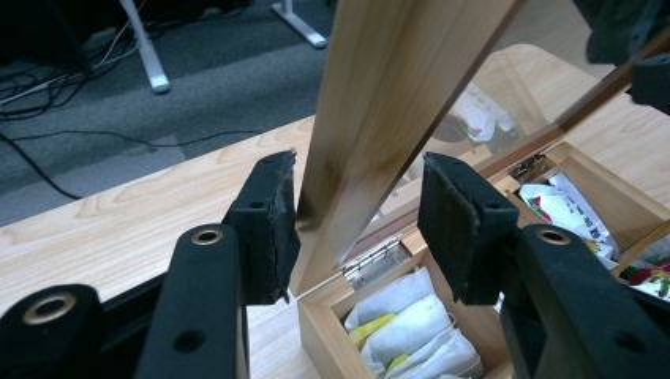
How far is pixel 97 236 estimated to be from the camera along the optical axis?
0.270 m

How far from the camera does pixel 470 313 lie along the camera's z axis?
0.183 metres

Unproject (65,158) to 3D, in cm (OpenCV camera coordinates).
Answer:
(-94.8, -10.7, 120.1)

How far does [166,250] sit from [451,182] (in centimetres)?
24.3

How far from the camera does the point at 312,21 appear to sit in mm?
1878

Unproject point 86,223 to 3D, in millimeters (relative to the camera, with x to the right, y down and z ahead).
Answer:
(-202, 28, 277)

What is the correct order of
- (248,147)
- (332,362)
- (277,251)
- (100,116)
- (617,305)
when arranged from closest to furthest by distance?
(617,305) → (277,251) → (332,362) → (248,147) → (100,116)

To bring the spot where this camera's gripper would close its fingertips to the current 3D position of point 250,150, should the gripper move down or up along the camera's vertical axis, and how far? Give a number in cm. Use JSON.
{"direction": "up", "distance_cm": 4.4}

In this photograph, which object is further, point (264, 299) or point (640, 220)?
point (640, 220)

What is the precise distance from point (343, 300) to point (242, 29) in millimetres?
1960

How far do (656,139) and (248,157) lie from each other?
442mm

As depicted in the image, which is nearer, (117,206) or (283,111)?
(117,206)

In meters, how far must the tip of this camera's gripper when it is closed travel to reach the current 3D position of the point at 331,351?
0.080

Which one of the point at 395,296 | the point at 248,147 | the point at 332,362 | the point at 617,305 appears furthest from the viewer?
the point at 248,147

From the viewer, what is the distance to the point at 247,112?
4.604 feet

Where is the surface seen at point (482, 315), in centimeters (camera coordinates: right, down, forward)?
(7.7, 6.5, 17.5)

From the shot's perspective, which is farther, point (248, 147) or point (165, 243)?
point (248, 147)

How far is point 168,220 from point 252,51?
5.265 feet

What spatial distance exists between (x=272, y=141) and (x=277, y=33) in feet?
5.467

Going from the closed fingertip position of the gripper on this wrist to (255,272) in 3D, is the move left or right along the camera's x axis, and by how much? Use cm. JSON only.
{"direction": "left", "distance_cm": 3.0}

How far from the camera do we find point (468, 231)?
7.9 centimetres

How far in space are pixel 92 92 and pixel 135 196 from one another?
4.861 ft

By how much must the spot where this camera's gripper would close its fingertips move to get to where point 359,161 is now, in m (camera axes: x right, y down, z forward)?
(-0.005, -0.013, -0.033)

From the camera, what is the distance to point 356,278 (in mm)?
179

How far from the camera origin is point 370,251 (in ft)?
0.611

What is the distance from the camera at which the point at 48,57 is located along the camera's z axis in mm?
1309

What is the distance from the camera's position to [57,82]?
1.466 metres
